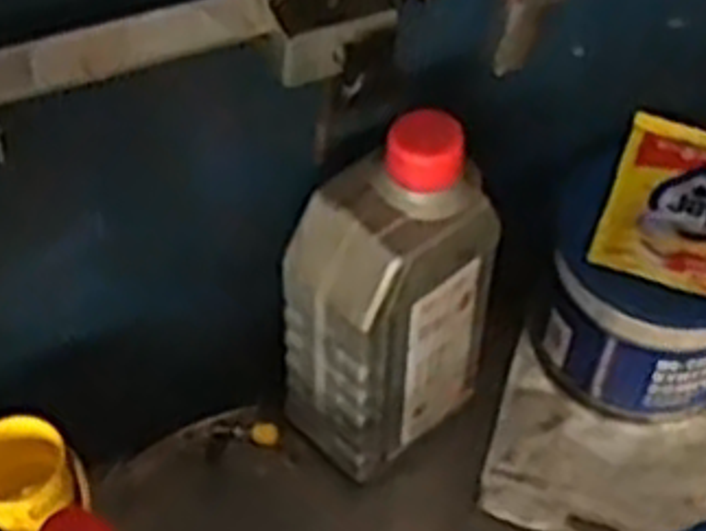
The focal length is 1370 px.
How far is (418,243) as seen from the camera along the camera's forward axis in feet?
1.776

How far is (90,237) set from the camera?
1.826 ft

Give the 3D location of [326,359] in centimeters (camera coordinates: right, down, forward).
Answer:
(-1.1, 4.0, 58.5)

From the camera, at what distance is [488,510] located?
634mm

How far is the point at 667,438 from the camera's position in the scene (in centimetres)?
66.8

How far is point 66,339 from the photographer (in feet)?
1.949

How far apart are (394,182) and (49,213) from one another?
0.136m

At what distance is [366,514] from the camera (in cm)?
66.1

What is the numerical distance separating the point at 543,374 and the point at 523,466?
5.5cm

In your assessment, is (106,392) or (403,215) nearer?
(403,215)

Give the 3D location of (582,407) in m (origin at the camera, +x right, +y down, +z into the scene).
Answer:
(0.112, 0.069, 0.670)

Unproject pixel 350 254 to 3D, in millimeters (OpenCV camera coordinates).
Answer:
(-1, -4, 543)

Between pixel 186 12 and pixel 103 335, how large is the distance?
0.604 ft

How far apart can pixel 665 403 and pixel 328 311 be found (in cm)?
18.9

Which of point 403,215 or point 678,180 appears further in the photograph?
point 678,180

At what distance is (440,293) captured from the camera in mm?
574

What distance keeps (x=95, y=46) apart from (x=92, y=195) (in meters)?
0.094

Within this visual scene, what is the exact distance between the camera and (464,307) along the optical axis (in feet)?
1.963

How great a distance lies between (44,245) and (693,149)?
0.308 meters

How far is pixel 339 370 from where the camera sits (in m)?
0.583

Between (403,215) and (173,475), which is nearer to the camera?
(403,215)
